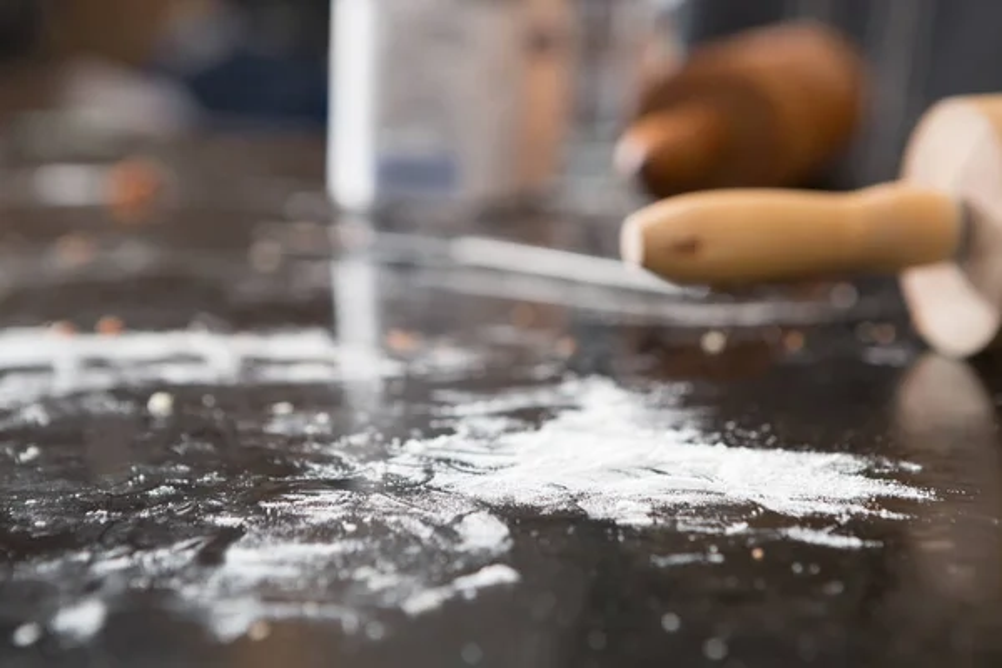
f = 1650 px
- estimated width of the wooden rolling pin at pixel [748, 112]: 7 cm
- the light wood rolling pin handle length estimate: 10 cm
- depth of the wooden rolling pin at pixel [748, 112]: 72 cm
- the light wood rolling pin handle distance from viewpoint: 46 cm
